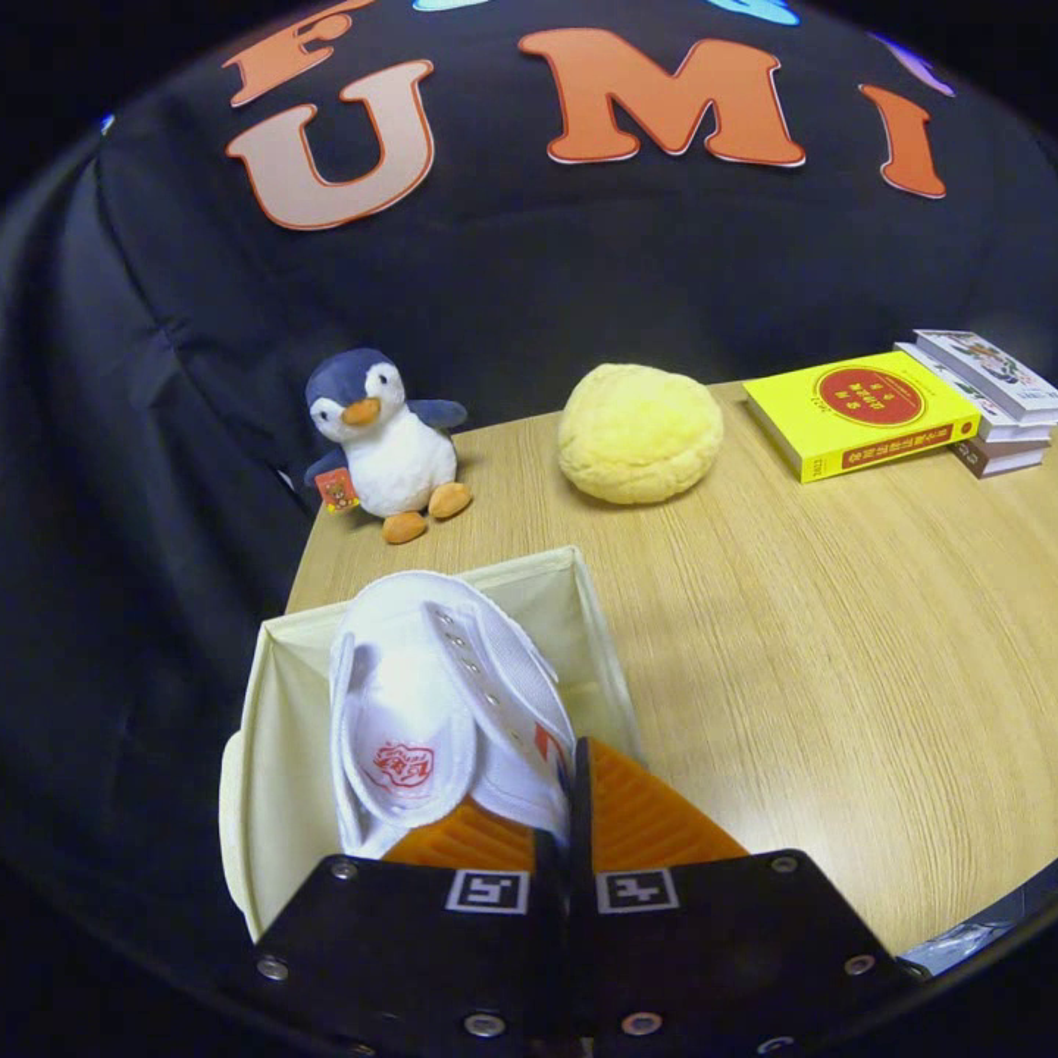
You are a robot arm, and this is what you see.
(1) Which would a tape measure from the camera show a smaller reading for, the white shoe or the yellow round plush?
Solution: the white shoe
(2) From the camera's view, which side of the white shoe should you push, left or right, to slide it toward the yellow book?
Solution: left
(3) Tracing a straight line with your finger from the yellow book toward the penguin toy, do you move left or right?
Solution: left
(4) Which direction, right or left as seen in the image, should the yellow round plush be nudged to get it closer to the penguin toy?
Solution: left
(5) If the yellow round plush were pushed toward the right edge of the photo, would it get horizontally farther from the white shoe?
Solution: yes
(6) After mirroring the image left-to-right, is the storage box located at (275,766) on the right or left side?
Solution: right
